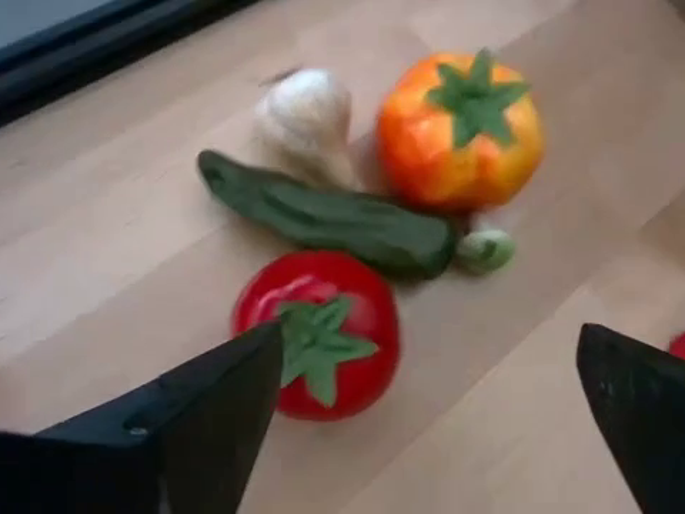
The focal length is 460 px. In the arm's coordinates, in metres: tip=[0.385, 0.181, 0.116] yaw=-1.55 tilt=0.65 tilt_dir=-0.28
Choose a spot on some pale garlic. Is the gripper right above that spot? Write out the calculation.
Pale garlic: at (304, 116)
Going straight down, the gripper lands at: (367, 360)
Offset right in the image ≈ -0.026 m
Offset up in the image ≈ 0.108 m
Image right, in the arm's axes = (cos(yaw), sin(yaw)) = (cos(-1.55), sin(-1.55)) = (0.021, -1.000)
Image up, in the arm's axes = (-sin(yaw), cos(yaw)) = (1.000, 0.021)
Move = offset right × image right + offset up × image up = -0.026 × (0.021, -1.000) + 0.108 × (1.000, 0.021) = (0.107, 0.028) m
Goal = tip + move = (0.385, 0.181) + (0.107, 0.028) = (0.492, 0.209) m
Distance to move = √(0.107² + 0.028²) = 0.111 m
Lined up (within 0.02 m)? 0.111 ≥ 0.02, so no
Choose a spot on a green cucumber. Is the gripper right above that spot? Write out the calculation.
Green cucumber: at (323, 216)
Going straight down, the gripper lands at: (367, 360)
Offset right in the image ≈ -0.016 m
Offset up in the image ≈ 0.064 m
Image right, in the arm's axes = (cos(yaw), sin(yaw)) = (cos(-1.55), sin(-1.55)) = (0.021, -1.000)
Image up, in the arm's axes = (-sin(yaw), cos(yaw)) = (1.000, 0.021)
Move = offset right × image right + offset up × image up = -0.016 × (0.021, -1.000) + 0.064 × (1.000, 0.021) = (0.064, 0.017) m
Goal = tip + move = (0.385, 0.181) + (0.064, 0.017) = (0.449, 0.198) m
Distance to move = √(0.064² + 0.017²) = 0.066 m
Lined up (within 0.02 m)? 0.066 ≥ 0.02, so no
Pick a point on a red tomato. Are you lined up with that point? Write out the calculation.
Red tomato: at (316, 331)
Going straight down, the gripper lands at: (367, 360)
Offset right in the image ≈ -0.020 m
Offset up in the image ≈ 0.009 m
Image right, in the arm's axes = (cos(yaw), sin(yaw)) = (cos(-1.55), sin(-1.55)) = (0.021, -1.000)
Image up, in the arm's axes = (-sin(yaw), cos(yaw)) = (1.000, 0.021)
Move = offset right × image right + offset up × image up = -0.020 × (0.021, -1.000) + 0.009 × (1.000, 0.021) = (0.009, 0.020) m
Goal = tip + move = (0.385, 0.181) + (0.009, 0.020) = (0.394, 0.201) m
Distance to move = √(0.009² + 0.020²) = 0.022 m
Lined up (within 0.02 m)? 0.022 ≥ 0.02, so no
